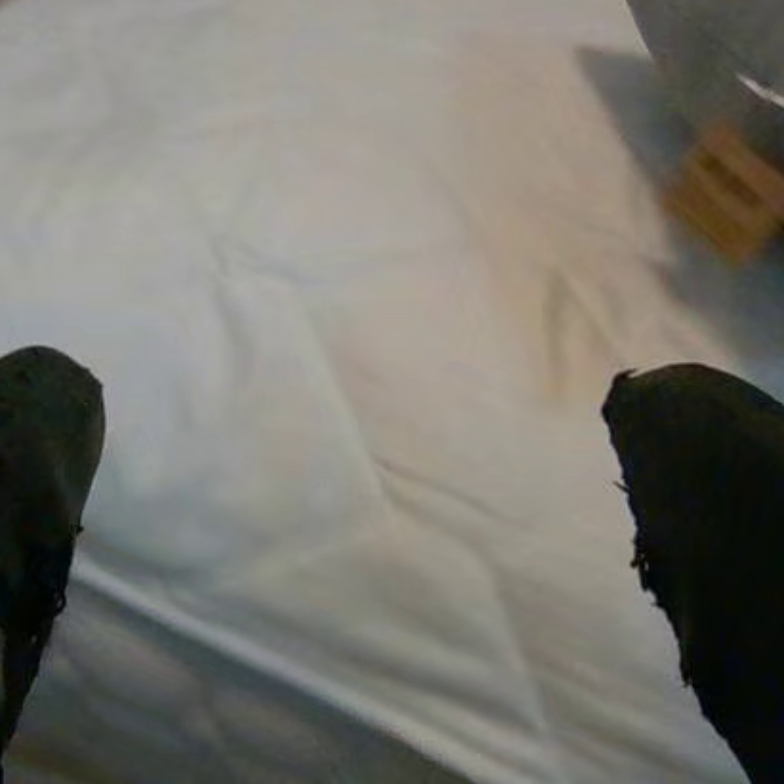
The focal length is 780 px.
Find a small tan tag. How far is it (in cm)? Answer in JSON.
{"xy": [737, 201], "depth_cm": 28.5}
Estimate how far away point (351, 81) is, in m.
0.437
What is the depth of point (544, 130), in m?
0.420
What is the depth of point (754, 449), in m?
0.075
